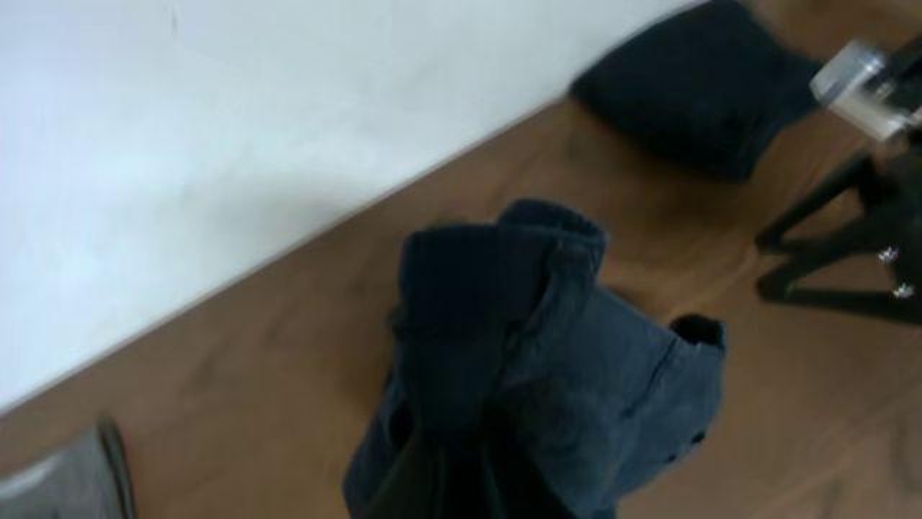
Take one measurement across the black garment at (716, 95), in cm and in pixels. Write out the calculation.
True size ≈ 22.1 cm
Opposite edges: (638, 36), (772, 138)
Size in pixels = √((772 - 638)² + (138 - 36)²) = 168 px
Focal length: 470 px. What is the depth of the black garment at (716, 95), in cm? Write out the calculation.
Depth = focal length × true size / size in pixels = 470 × 22.1 / 168 = 61.8 cm
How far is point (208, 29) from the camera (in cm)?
37.6
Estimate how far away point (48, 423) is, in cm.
51.6
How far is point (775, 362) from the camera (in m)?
0.462
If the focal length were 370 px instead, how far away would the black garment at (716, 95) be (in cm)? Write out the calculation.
Depth = focal length × true size / size in pixels = 370 × 22.1 / 168 = 48.7 cm
